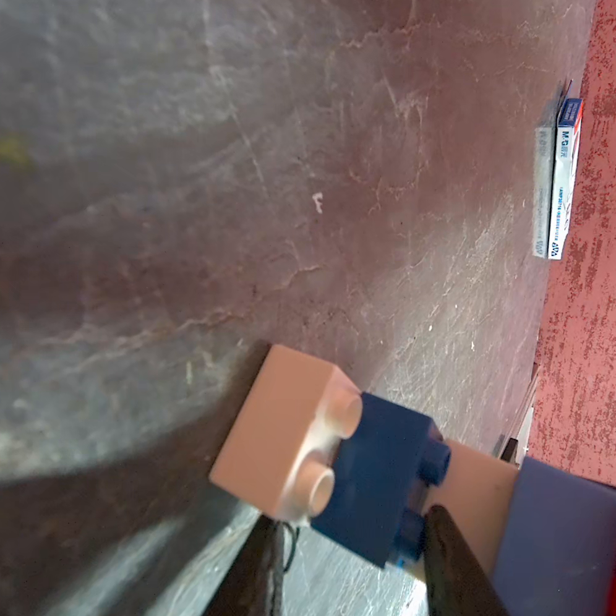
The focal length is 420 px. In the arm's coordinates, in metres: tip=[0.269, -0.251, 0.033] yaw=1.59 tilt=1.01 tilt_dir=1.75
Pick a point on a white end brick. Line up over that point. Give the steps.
White end brick: pixel (276, 438)
Going straight down, the gripper lands at: (351, 529)
Error right in the picture ≈ -0.007 m
Error up in the picture ≈ 0.022 m
Picture right, in the arm's axes = (cos(yaw), sin(yaw)) = (cos(1.59), sin(1.59)) = (-0.019, 1.000)
Picture up, in the arm's axes = (-sin(yaw), cos(yaw)) = (-1.000, -0.019)
Move = error right * picture right + error up * picture up = -0.007 * (-0.019, 1.000) + 0.022 * (-1.000, -0.019) = (-0.022, -0.007) m
Target = tip + move = (0.269, -0.251) + (-0.022, -0.007) = (0.247, -0.258) m
Distance to move = sqrt((-0.022)^2 + (-0.007)^2) = 0.023 m
Lined up to begin with (within 0.02 m)? 0.023 >= 0.02, so no
